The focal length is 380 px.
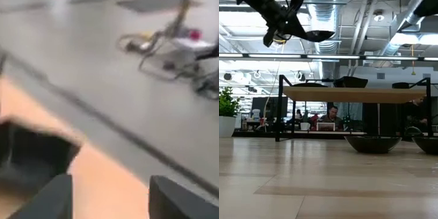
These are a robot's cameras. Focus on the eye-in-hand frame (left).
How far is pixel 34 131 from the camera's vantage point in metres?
0.397

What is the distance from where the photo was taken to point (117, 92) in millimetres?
3060

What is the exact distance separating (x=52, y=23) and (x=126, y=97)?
1.637 metres

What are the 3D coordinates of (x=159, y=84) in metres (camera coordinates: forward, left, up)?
(3.383, -0.427, 0.218)

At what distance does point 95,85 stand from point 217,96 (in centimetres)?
109.3

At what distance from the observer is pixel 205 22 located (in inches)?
167.06

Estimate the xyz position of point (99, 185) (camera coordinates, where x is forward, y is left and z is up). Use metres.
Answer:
(0.405, 0.012, -0.083)

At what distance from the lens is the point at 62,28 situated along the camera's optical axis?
414.2cm

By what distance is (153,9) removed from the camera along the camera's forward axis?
16.147 feet

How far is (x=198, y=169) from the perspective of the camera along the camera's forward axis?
2.371 meters

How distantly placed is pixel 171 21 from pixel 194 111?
6.400 feet

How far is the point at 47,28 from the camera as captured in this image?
4039 millimetres

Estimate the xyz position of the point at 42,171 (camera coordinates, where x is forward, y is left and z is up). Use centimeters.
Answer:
(37.9, 6.9, -6.3)

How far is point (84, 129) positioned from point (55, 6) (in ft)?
8.194

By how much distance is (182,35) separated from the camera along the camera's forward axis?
415.9 centimetres

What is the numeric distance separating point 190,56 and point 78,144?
11.911 ft

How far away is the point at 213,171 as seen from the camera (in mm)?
2379

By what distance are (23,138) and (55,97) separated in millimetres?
2398
